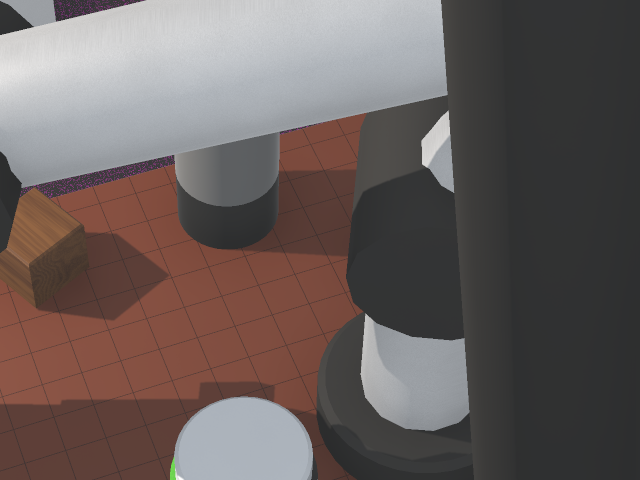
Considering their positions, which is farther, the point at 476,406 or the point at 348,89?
the point at 348,89

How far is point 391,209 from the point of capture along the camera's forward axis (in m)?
0.78

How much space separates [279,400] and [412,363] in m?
0.12

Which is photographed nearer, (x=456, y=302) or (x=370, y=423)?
(x=456, y=302)

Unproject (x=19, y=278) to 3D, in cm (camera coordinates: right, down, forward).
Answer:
(-16.9, 2.2, 98.9)

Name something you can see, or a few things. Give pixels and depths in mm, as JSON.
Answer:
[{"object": "cube", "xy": [42, 249], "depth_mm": 975}]

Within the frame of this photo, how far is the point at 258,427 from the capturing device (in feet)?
2.61

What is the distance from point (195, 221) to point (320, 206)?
0.08 m

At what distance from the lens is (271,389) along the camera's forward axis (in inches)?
38.23

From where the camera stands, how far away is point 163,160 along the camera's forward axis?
2.19 m

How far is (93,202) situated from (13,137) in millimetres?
336

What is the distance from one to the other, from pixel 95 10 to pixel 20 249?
142.1 cm

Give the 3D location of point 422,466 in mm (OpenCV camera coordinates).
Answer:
(53, 117, 904)

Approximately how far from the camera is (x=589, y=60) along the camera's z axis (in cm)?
40.6

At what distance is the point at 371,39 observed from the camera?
681 mm

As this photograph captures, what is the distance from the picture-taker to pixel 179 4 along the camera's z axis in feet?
2.32

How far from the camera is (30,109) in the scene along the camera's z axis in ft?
2.33

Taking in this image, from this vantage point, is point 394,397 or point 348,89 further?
point 394,397
